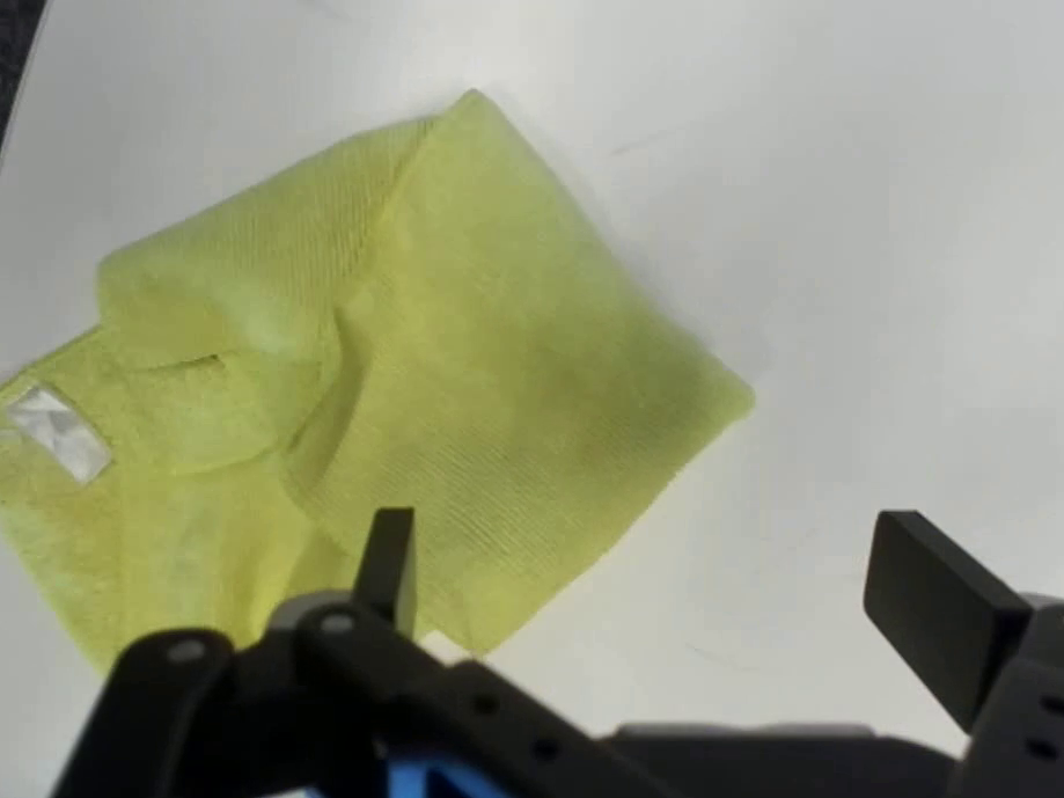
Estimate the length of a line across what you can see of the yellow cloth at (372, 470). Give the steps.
Real size: about 15.4 cm
Edge pixels: (159, 232), (515, 630)
Apparent size = sqrt((515 - 159)^2 + (630 - 232)^2) = 534 px
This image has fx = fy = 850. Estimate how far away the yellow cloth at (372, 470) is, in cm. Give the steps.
Depth = focal length * real size / apparent size = 850 * 15.4 / 534 = 24.5 cm
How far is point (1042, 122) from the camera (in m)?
0.23
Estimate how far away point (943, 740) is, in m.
0.28
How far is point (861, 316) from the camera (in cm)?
25.1
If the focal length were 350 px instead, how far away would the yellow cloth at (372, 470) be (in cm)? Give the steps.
Depth = focal length * real size / apparent size = 350 * 15.4 / 534 = 10.1 cm
